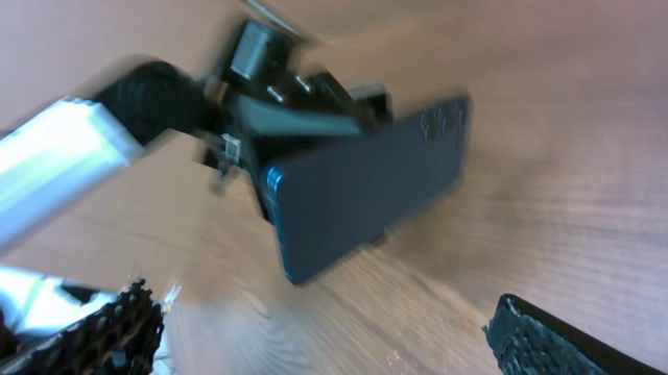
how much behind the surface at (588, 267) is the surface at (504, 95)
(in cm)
11.0cm.

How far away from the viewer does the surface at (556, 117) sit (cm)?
30.3cm.

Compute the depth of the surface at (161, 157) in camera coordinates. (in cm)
85.1cm.

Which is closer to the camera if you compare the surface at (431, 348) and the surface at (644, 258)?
The surface at (644, 258).

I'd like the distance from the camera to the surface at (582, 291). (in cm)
24.0cm.

